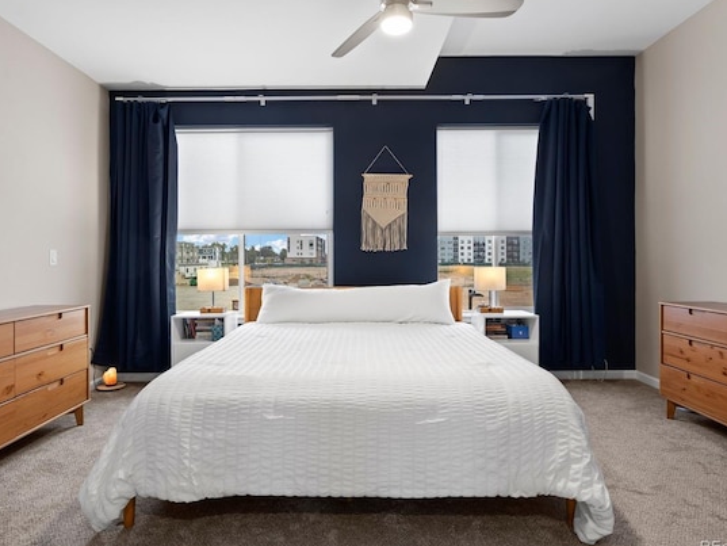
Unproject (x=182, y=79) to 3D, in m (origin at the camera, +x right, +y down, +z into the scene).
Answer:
(-1.49, -1.59, 3.94)

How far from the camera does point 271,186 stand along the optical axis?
14.1 ft

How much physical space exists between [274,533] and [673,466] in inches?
77.6

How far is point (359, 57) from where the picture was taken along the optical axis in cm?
348

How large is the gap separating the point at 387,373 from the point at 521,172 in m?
2.99

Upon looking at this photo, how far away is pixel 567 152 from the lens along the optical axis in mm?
4135

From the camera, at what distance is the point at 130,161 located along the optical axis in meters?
4.14

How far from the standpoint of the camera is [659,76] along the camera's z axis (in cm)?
394

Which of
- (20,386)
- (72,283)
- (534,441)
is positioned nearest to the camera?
(534,441)

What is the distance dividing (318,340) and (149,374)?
2.21m

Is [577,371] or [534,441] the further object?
[577,371]

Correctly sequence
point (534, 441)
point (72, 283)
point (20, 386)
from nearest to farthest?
point (534, 441)
point (20, 386)
point (72, 283)

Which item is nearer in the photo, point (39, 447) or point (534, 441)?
point (534, 441)

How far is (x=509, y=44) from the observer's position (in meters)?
3.96

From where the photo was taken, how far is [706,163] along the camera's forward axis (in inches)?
135

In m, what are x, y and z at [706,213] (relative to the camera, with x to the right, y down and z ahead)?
(2.40, -0.42, 3.44)

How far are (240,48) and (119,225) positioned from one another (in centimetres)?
186

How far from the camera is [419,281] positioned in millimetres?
4245

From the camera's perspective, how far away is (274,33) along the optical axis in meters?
3.14

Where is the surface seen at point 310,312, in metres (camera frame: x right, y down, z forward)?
(-0.38, 0.28, 3.45)

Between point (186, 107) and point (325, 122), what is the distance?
4.07 ft

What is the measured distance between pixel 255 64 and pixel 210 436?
9.52ft

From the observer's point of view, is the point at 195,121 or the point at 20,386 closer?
the point at 20,386
